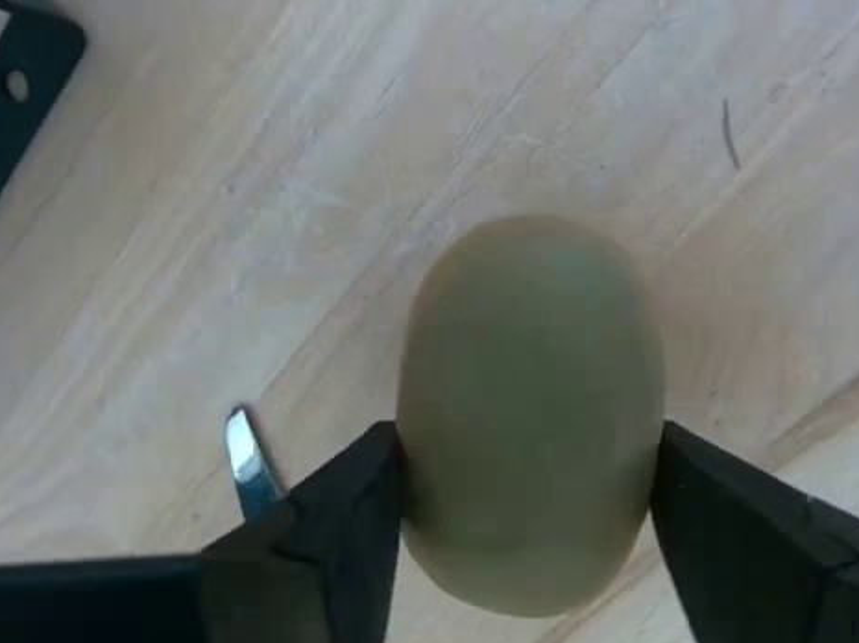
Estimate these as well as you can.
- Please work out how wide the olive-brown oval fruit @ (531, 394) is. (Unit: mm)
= 44
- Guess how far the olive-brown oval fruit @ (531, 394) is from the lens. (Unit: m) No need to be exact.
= 0.09
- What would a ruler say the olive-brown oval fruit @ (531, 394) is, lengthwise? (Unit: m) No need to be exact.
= 0.07
